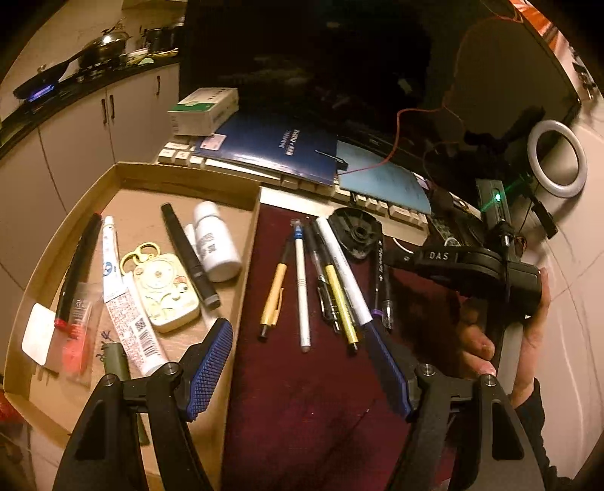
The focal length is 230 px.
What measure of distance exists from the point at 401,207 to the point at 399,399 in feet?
1.05

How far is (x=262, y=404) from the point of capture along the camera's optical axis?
15.3 cm

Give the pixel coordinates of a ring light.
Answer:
[557, 158]

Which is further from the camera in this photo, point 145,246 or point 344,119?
point 344,119

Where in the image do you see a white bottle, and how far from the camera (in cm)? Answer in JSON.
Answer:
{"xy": [217, 241], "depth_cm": 19.0}

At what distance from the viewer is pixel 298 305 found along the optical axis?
0.704 ft

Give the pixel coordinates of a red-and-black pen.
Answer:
[77,272]

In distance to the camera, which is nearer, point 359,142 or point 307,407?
point 307,407

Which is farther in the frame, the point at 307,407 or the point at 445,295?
the point at 445,295

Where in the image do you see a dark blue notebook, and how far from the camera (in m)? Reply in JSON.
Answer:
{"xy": [271, 147], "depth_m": 0.294}

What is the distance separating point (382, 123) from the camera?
32.2 centimetres

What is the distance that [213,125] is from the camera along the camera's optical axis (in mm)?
272

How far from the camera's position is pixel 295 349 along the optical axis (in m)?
0.19

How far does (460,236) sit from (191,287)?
463 mm

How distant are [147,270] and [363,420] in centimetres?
22.6

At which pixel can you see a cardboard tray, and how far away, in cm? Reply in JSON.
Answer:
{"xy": [125, 177], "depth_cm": 22.6}

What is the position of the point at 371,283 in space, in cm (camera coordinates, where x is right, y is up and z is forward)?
(8.1, -2.9, 25.1)

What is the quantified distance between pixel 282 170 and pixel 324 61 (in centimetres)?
19.1

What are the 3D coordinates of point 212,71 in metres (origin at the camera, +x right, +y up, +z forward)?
(-0.140, 0.301, 0.267)

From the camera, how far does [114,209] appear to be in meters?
0.21

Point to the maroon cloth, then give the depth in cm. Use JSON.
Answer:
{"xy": [302, 397], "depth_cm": 16.5}

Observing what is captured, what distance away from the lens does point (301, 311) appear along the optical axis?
0.21 metres

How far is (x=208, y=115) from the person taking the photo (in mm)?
249
